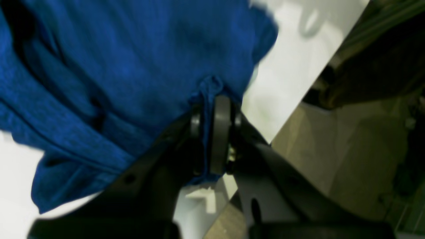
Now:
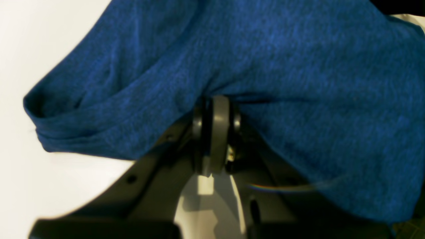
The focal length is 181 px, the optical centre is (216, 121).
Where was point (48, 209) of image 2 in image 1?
out of view
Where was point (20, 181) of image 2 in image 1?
out of view
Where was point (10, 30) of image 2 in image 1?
out of view
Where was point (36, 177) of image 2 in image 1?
out of view
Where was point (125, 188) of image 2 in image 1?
on the gripper
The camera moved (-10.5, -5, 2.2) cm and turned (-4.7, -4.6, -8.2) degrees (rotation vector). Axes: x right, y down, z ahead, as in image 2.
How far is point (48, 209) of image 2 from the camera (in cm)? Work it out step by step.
Match in image 1: out of view, so can't triangulate
Depth by eye: about 10.7 cm
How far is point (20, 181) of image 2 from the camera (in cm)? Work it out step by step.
Match in image 1: out of view, so can't triangulate
Depth by eye: about 10.5 cm
